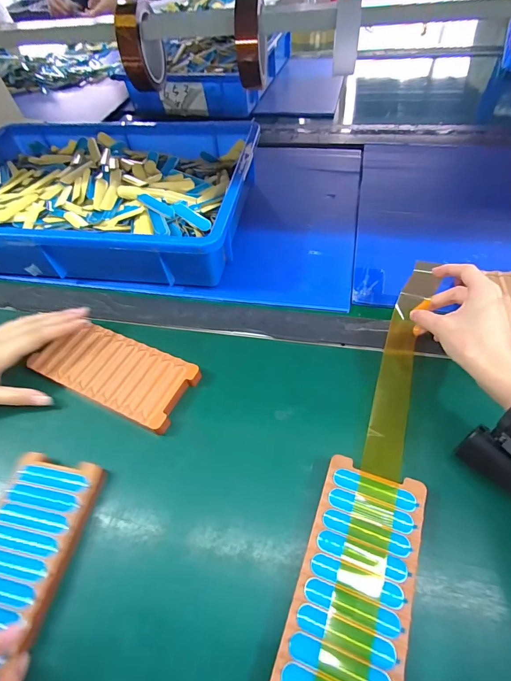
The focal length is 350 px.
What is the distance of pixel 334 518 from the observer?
259 millimetres

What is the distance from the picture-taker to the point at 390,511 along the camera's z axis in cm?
26.0

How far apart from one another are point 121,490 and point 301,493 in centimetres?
15.4

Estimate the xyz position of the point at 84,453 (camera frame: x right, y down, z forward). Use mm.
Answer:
(-160, 107, 331)

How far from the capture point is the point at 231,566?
260mm

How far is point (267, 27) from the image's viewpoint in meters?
0.477

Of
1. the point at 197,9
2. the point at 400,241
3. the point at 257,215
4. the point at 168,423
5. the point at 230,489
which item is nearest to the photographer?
the point at 230,489

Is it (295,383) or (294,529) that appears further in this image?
(295,383)

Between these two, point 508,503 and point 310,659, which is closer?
point 310,659

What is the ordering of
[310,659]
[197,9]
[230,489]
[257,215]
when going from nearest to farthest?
1. [310,659]
2. [230,489]
3. [257,215]
4. [197,9]

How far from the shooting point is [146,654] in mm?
237

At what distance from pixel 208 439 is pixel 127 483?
3.05 inches

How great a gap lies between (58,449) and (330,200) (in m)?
0.481

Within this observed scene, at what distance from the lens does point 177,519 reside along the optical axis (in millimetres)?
282

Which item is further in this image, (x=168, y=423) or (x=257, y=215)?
(x=257, y=215)

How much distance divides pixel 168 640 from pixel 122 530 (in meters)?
0.083

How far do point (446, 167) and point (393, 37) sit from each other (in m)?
0.816

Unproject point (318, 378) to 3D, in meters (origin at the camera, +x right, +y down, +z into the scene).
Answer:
(0.062, 0.038, 0.346)

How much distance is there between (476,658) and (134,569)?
24.2cm

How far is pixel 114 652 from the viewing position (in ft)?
0.786

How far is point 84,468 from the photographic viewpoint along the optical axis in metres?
0.299

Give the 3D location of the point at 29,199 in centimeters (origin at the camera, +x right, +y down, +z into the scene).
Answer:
(-29.6, -18.5, 47.4)

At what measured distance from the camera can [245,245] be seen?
1.575 ft
